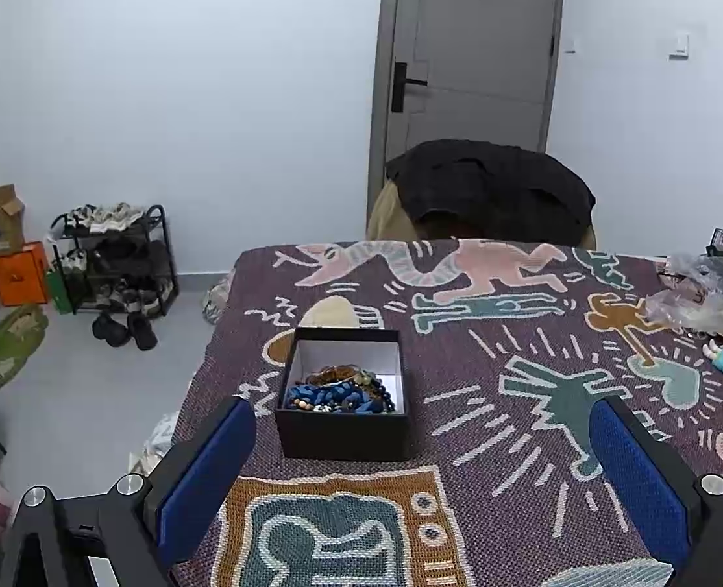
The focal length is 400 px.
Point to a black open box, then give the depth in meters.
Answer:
(344, 421), 0.296 meters

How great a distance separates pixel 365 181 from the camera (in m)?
1.837

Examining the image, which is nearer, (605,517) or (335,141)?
(605,517)

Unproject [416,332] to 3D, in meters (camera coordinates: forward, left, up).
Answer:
(0.490, -0.068, -0.048)

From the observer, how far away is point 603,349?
0.446 meters

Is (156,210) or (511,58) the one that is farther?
(156,210)

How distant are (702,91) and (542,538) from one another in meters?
1.290

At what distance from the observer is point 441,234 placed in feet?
2.731

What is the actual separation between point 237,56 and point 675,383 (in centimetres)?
187.0

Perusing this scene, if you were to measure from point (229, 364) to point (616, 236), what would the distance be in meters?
1.454

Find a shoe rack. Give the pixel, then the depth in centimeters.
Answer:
(114,256), 167.0 centimeters

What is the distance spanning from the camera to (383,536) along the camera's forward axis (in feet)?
0.831

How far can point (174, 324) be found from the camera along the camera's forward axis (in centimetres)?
175.4

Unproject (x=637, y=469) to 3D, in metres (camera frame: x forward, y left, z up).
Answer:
(0.071, -0.063, -0.043)

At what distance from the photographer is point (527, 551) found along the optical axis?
0.766ft

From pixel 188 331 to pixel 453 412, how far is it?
5.298 ft

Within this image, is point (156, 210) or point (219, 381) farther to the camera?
point (156, 210)

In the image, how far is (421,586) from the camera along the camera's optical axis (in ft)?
0.718

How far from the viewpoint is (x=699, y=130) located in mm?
807

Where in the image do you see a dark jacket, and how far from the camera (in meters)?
[492, 193], 0.830 meters
